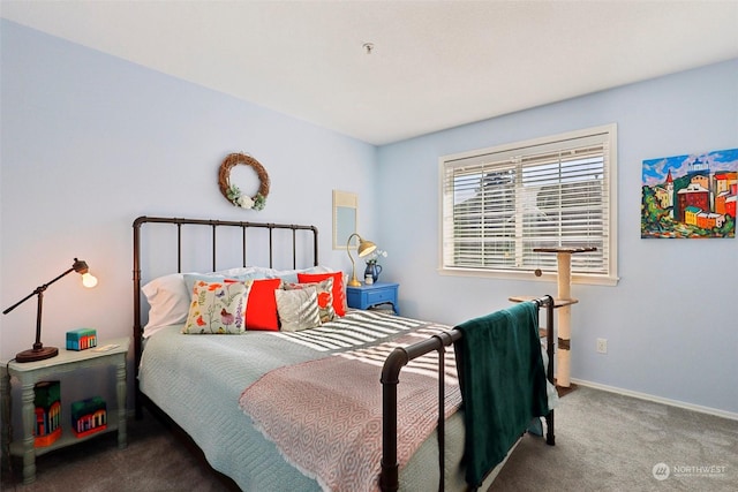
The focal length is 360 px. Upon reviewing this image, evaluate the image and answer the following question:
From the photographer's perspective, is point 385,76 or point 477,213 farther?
point 477,213

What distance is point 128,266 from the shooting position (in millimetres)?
2576

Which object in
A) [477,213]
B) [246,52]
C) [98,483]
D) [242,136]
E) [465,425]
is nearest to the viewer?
[465,425]

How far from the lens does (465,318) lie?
3.84 m

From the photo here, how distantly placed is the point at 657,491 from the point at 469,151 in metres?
3.02

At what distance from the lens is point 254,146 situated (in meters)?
3.33

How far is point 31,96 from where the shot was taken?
2207mm

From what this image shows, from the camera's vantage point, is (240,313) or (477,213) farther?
(477,213)

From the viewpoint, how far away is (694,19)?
82.0 inches

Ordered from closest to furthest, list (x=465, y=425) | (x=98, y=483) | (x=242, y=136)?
(x=465, y=425) → (x=98, y=483) → (x=242, y=136)

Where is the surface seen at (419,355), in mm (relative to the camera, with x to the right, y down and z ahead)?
(166, 362, 1201)

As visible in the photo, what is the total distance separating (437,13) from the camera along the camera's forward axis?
79.9 inches

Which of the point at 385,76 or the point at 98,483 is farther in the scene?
the point at 385,76

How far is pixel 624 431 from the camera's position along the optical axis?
2338 mm

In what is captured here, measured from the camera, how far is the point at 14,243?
2141 millimetres

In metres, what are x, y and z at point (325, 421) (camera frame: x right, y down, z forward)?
(-0.15, 0.60, 1.25)

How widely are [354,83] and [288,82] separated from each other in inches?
20.5

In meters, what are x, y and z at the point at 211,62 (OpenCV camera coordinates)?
(-1.12, -1.30, 2.58)

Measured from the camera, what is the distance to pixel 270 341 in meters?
2.19

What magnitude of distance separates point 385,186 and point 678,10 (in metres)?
3.02

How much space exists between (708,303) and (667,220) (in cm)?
65

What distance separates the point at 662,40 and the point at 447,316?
2844mm

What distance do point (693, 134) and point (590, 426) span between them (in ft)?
7.26
